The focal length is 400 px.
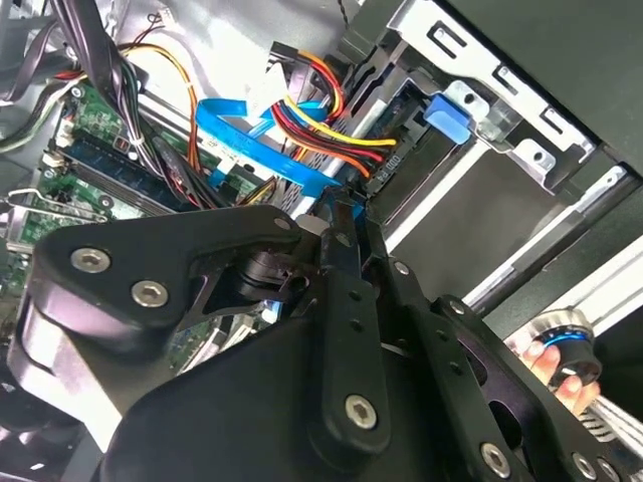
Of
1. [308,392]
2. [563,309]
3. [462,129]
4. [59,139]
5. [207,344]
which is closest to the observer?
[308,392]

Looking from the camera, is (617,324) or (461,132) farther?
(617,324)

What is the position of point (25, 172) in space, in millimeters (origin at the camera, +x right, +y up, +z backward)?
(-229, 52, -307)

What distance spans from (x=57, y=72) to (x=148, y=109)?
0.198 feet

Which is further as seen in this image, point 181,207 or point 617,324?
point 617,324

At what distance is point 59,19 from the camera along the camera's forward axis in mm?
165

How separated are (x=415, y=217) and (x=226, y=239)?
3.74 inches

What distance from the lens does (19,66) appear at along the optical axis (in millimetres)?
195

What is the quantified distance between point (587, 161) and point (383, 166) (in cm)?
6.9

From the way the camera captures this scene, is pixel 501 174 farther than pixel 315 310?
Yes

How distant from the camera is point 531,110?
12.6cm

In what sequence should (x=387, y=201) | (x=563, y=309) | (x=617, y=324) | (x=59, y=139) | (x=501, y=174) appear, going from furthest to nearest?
1. (x=617, y=324)
2. (x=563, y=309)
3. (x=59, y=139)
4. (x=501, y=174)
5. (x=387, y=201)

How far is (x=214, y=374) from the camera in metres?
0.065

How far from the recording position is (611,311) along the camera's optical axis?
40.3cm

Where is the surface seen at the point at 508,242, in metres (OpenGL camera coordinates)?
(0.081, -0.001, -0.169)

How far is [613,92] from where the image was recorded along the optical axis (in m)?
0.119

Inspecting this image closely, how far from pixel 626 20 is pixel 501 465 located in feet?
0.392

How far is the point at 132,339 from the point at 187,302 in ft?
0.037

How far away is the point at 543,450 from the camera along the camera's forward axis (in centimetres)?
8.2

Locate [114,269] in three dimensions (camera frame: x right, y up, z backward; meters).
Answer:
(-0.036, -0.005, -0.070)

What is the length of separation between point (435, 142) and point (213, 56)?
19.1 centimetres

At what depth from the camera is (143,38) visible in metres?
0.258

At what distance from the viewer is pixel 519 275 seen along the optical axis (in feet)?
0.527
